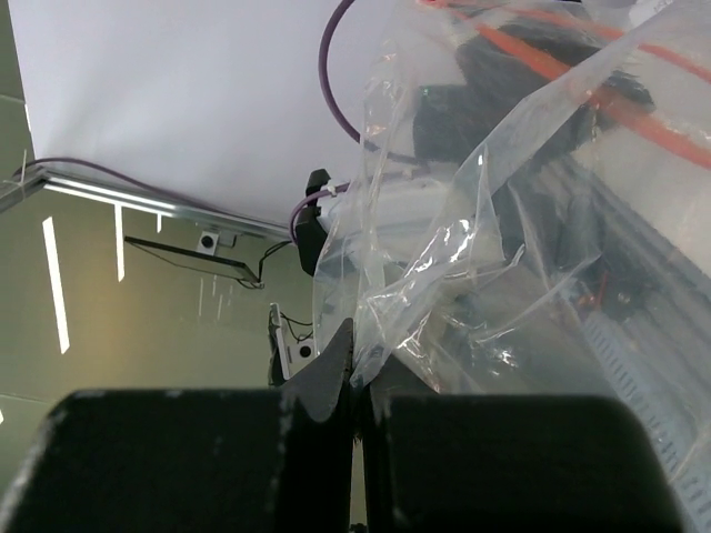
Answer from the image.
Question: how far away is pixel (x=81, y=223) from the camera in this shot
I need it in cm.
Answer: Roughly 75.7cm from the viewpoint.

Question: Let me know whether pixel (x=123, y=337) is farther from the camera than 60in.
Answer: nope

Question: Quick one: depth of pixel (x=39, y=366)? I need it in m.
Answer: The depth is 0.922m.

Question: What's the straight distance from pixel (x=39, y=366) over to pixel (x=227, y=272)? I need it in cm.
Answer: Roughly 49.2cm.

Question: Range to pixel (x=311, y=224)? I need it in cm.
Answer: Close to 54.3cm.

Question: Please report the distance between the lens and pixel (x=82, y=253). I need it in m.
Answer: I'd say 0.791m.

